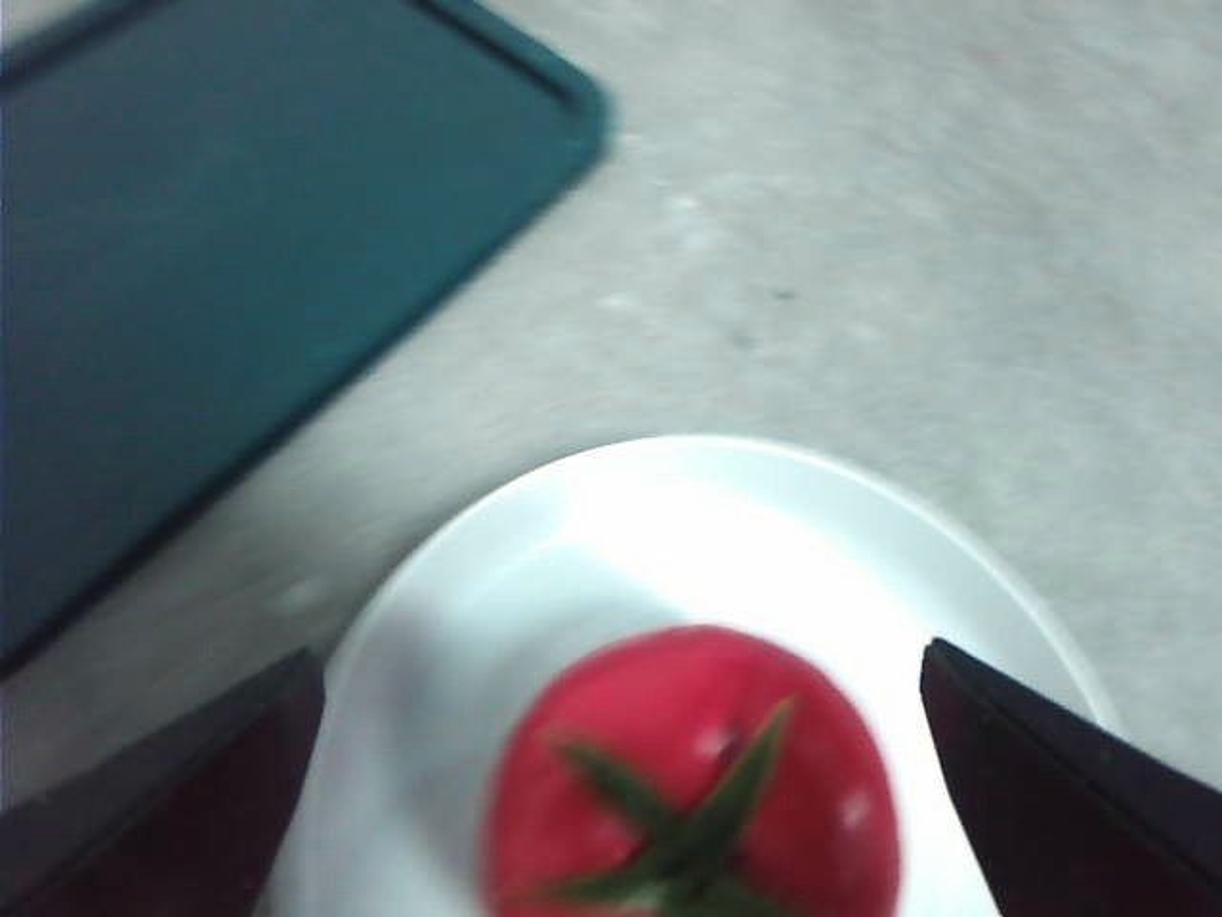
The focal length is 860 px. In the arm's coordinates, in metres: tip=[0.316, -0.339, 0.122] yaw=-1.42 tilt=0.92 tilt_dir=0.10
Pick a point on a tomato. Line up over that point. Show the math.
Tomato: at (692, 784)
Spot straight below the gripper: (617, 734)
Gap right in the picture: about 0.013 m
Gap up in the picture: about -0.008 m
Picture right, in the arm's axes = (cos(yaw), sin(yaw)) = (cos(-1.42), sin(-1.42)) = (0.150, -0.989)
Picture up, in the arm's axes = (-sin(yaw), cos(yaw)) = (0.989, 0.150)
Move = gap right * picture right + gap up * picture up = 0.013 * (0.150, -0.989) + (-0.008) * (0.989, 0.150) = (-0.006, -0.014) m
Goal = tip + move = (0.316, -0.339) + (-0.006, -0.014) = (0.310, -0.353) m
Length of the move = sqrt((-0.006)^2 + (-0.014)^2) = 0.015 m
Lined up to begin with (within 0.02 m)? 0.015 < 0.02, so yes
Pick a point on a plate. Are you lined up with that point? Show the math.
Plate: at (631, 537)
Spot straight below the gripper: (617, 734)
Gap right in the picture: about 0.006 m
Gap up in the picture: about 0.064 m
Picture right, in the arm's axes = (cos(yaw), sin(yaw)) = (cos(-1.42), sin(-1.42)) = (0.150, -0.989)
Picture up, in the arm's axes = (-sin(yaw), cos(yaw)) = (0.989, 0.150)
Move = gap right * picture right + gap up * picture up = 0.006 * (0.150, -0.989) + 0.064 * (0.989, 0.150) = (0.064, 0.004) m
Goal = tip + move = (0.316, -0.339) + (0.064, 0.004) = (0.380, -0.335) m
Length of the move = sqrt(0.064^2 + 0.004^2) = 0.064 m
Lined up (within 0.02 m)? 0.064 >= 0.02, so no
